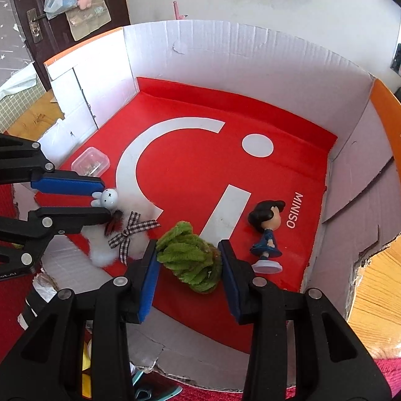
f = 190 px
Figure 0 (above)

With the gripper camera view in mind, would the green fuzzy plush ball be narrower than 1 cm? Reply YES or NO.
NO
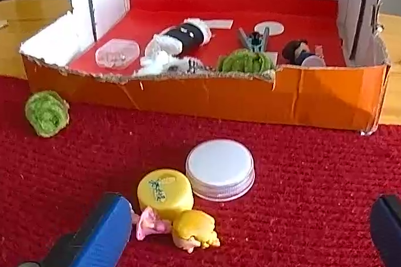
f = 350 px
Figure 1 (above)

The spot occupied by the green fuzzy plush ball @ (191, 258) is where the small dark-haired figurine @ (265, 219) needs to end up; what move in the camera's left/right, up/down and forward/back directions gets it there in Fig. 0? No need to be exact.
left by 5 cm; down by 2 cm; back by 2 cm
